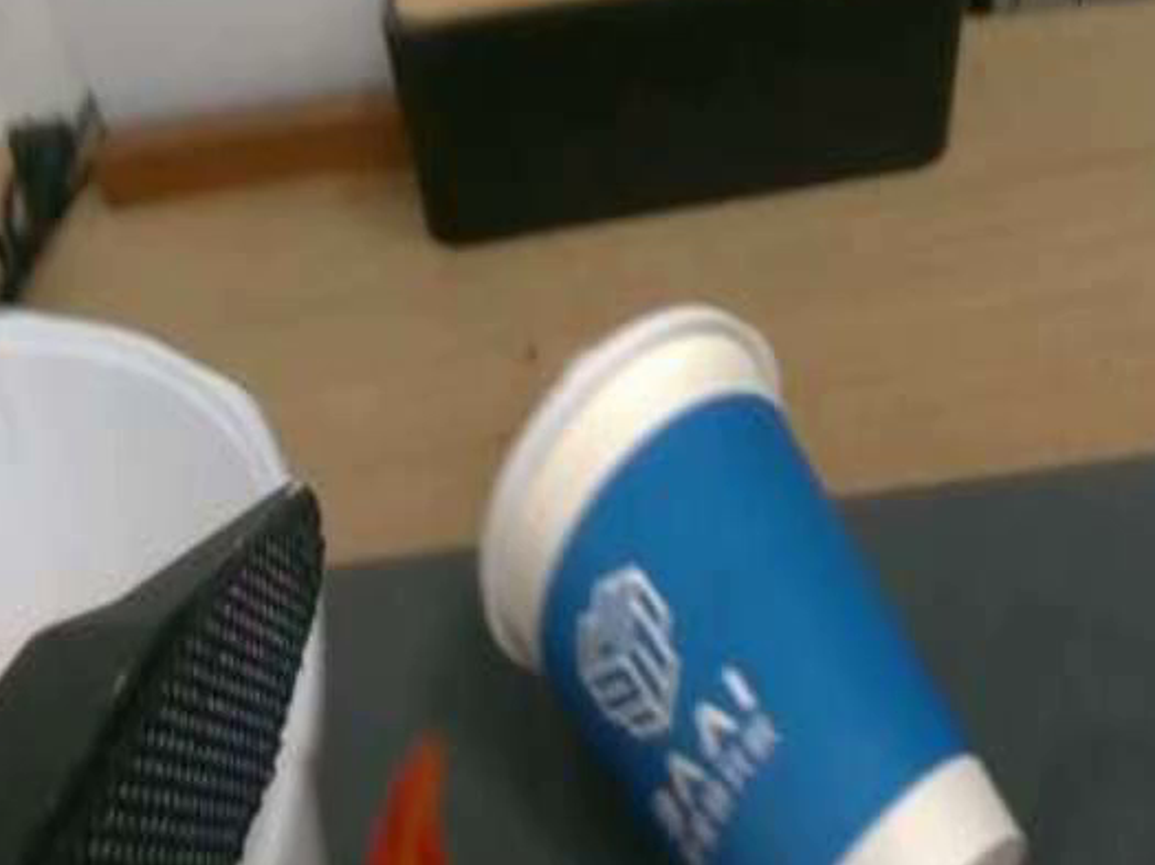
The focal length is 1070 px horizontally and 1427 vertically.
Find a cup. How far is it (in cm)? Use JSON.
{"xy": [672, 566], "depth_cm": 23.5}
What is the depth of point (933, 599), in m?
0.32
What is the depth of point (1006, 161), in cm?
47.0
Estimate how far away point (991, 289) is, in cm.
41.4
